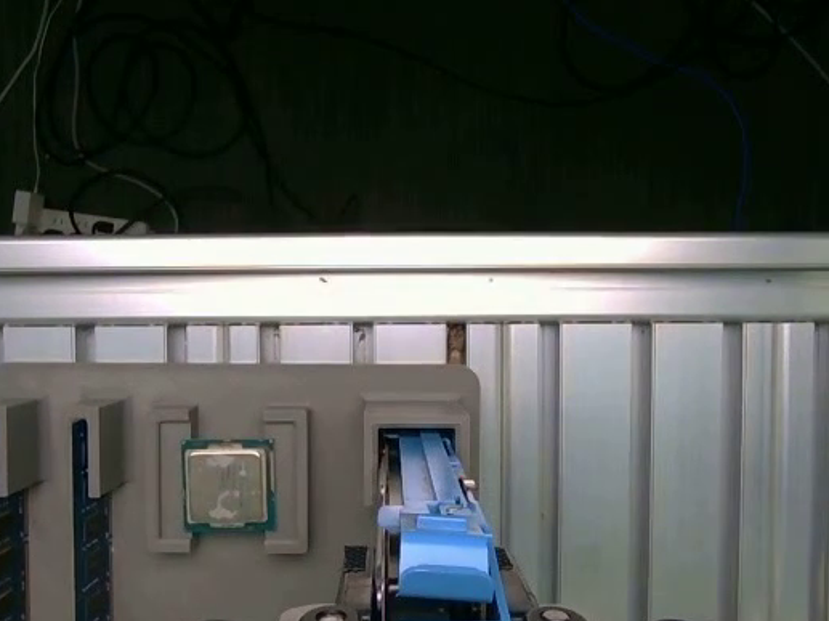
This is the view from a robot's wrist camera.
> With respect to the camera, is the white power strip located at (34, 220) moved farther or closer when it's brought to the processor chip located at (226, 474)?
Closer
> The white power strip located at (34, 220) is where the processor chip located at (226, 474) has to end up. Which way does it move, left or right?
Left
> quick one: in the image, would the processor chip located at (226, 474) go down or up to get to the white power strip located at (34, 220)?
Up
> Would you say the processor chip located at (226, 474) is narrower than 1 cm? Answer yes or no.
No
